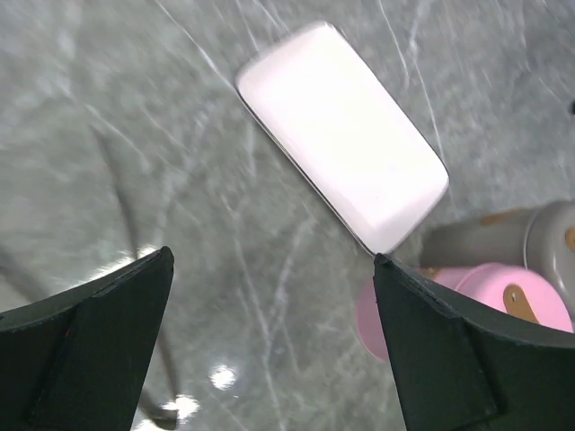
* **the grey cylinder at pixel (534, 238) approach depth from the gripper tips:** 0.10 m
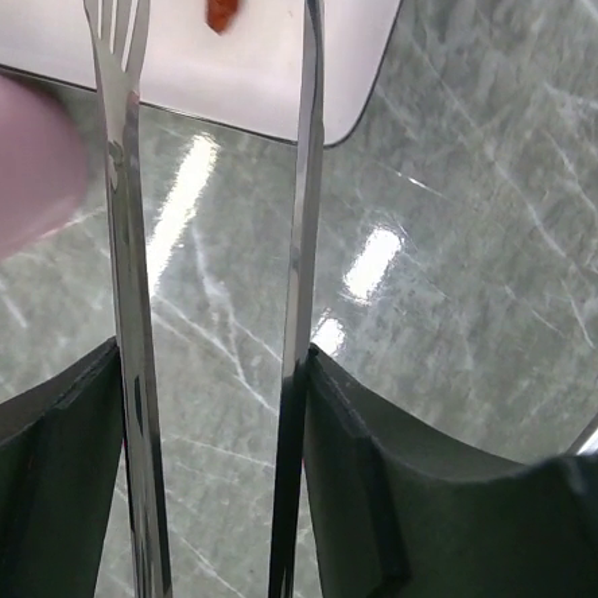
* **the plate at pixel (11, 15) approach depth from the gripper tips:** 0.20 m
